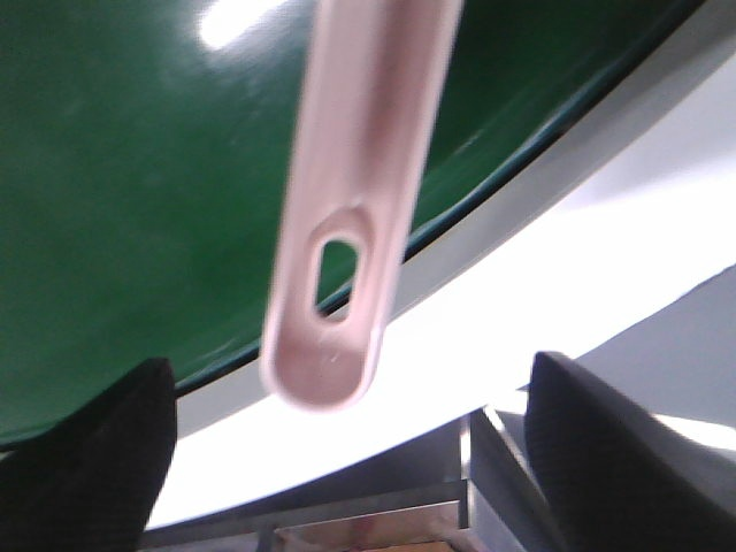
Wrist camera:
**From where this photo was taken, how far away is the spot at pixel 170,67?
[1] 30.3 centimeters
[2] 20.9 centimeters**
2

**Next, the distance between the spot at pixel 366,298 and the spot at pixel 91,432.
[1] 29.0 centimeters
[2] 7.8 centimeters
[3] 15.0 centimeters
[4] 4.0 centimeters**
2

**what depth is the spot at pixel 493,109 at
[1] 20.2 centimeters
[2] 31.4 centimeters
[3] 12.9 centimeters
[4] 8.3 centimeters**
1

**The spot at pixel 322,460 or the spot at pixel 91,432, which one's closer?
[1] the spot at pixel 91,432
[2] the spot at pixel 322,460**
1

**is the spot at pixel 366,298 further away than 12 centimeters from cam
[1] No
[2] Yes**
2

